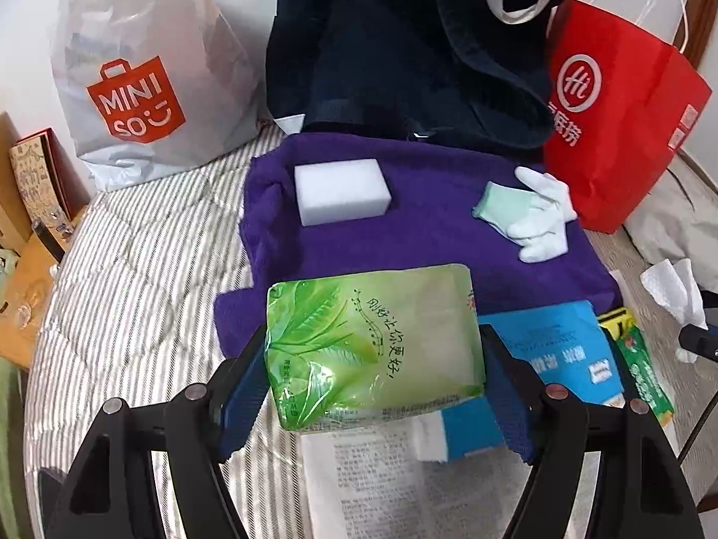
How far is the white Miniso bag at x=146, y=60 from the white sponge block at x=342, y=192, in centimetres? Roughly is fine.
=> ~22 cm
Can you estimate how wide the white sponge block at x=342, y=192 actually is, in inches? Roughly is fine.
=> ~2 in
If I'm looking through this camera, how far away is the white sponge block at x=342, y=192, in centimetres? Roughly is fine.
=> ~27 cm
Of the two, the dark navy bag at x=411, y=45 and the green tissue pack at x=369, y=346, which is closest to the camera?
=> The green tissue pack
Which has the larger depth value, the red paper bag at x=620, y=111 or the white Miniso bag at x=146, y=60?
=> The red paper bag
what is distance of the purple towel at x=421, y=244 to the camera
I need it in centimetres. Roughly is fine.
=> ~29 cm
